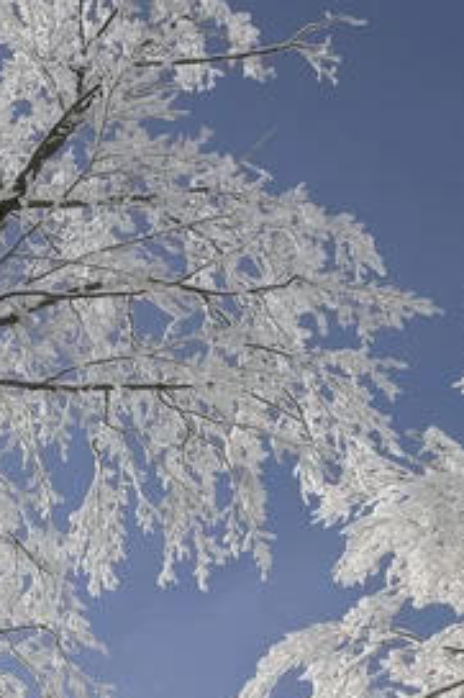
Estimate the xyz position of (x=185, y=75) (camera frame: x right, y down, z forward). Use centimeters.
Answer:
(-28, -163, 659)

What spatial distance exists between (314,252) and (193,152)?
94 centimetres

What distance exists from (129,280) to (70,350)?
0.72 metres

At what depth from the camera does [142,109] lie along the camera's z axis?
6082 mm

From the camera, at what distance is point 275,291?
21.0ft

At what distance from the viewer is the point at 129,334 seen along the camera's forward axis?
23.0ft

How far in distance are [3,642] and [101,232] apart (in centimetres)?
279

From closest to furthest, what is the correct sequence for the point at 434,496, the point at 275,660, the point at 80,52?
the point at 434,496
the point at 275,660
the point at 80,52

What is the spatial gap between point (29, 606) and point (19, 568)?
0.28m

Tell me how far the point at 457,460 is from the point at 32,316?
2.56 meters

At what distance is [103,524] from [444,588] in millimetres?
2714

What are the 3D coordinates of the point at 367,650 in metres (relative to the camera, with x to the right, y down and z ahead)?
(0.63, 1.40, 4.76)

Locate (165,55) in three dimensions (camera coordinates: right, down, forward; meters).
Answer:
(-0.38, -1.67, 6.29)

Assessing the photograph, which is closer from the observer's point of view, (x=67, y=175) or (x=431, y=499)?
(x=431, y=499)

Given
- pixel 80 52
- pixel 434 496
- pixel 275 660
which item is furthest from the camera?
pixel 80 52

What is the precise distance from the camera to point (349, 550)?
5.13 meters

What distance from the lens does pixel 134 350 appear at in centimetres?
597

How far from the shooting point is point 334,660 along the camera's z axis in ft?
15.8

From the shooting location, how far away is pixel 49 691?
22.3 feet

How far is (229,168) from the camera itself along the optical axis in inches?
251

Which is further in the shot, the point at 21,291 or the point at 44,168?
the point at 44,168

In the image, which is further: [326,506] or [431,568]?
[326,506]

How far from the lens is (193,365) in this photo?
6035mm
